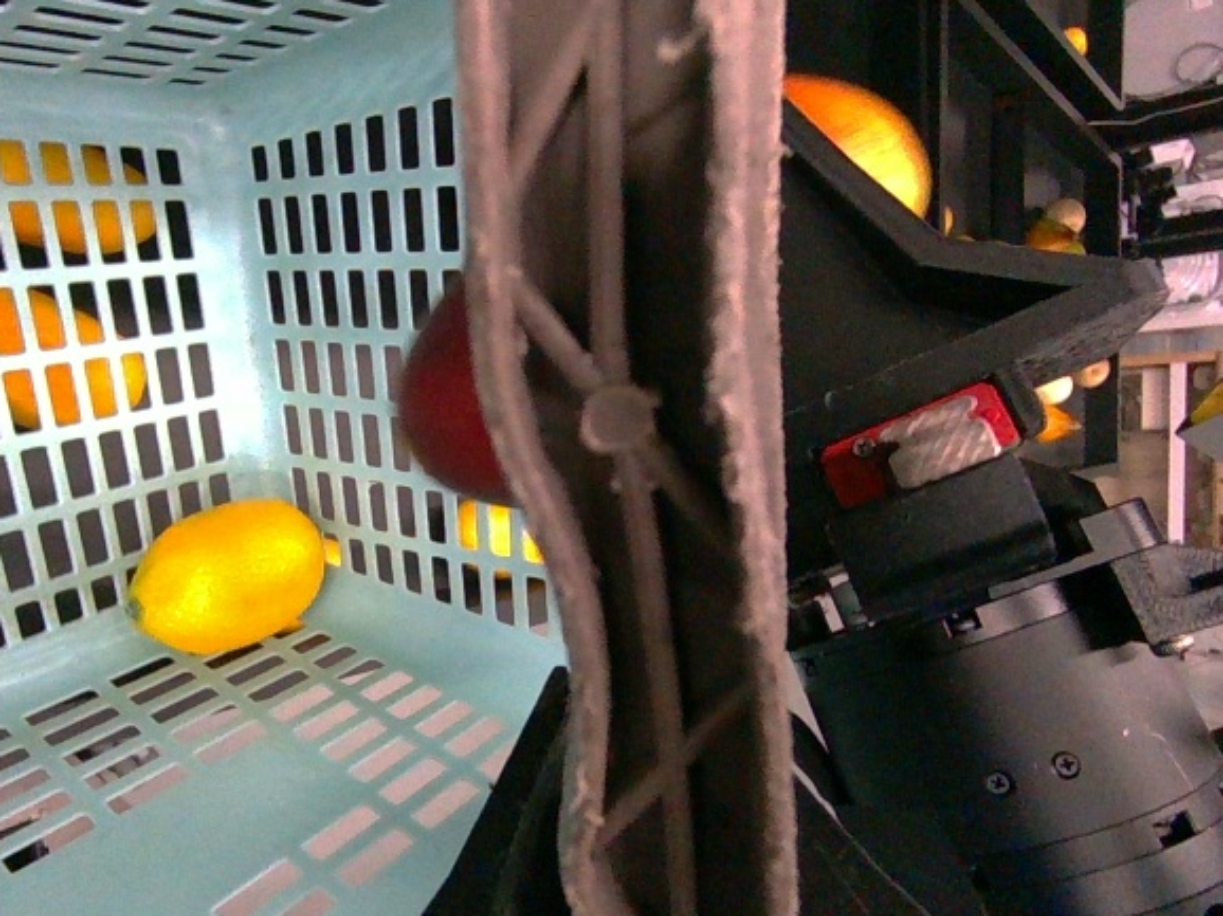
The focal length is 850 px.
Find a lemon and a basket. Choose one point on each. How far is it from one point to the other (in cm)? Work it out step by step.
Lemon: at (233, 572), depth ~ 32.4 cm
Basket: at (115, 819), depth ~ 25.2 cm
Difference in the image plane ~ 7.0 cm
Depth difference = 32.4 - 25.2 = 7.2 cm
Distance = sqrt(difference in the image plane**2 + depth difference**2) = sqrt(7.0**2 + 7.2**2) = 10.0 cm
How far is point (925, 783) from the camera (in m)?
0.132
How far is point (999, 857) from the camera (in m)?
0.129
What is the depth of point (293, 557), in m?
0.340
